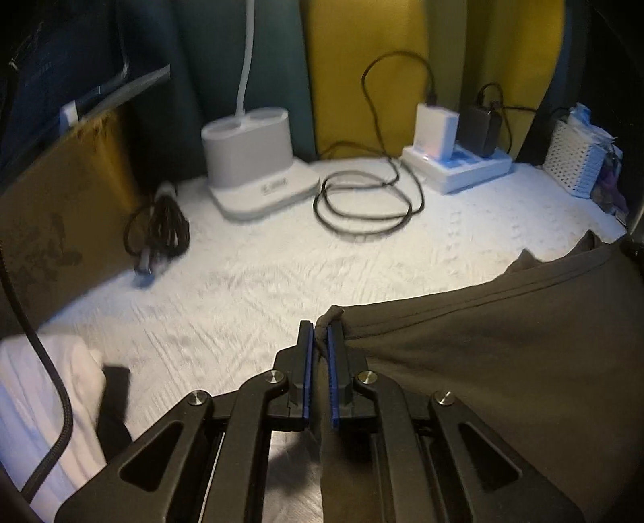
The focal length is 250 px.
Relative to the camera, the spot at pixel 434,327 sits at a depth of 11.3 centimeters.
The estimated depth of the white textured cloth at 281,274 from the camera is 16.9 centimeters.
Between the dark olive-brown garment at 502,354 and the spot at pixel 438,77, the one that comes first in depth is the dark olive-brown garment at 502,354.
The depth at the spot at pixel 268,199 is 21.2 centimeters.
